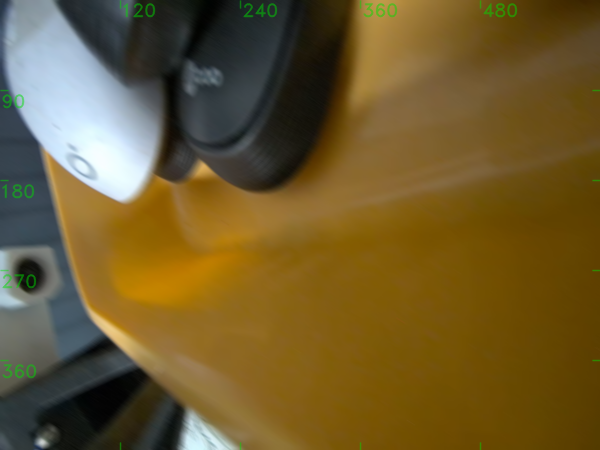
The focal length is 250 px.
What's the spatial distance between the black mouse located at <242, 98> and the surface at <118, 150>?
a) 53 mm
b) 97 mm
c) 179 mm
a
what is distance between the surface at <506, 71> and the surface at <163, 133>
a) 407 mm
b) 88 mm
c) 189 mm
b
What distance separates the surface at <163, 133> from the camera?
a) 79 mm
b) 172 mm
a
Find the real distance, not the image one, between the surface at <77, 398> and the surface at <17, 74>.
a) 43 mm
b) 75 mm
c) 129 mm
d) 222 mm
c
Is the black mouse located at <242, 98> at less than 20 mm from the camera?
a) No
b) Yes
a
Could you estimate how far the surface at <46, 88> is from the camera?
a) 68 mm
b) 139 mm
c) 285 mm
a
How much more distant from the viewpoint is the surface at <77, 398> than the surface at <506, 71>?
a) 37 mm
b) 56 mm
b
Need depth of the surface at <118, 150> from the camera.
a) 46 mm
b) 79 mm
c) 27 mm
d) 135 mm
b
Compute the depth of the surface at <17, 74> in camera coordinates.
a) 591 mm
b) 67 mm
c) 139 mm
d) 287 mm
b
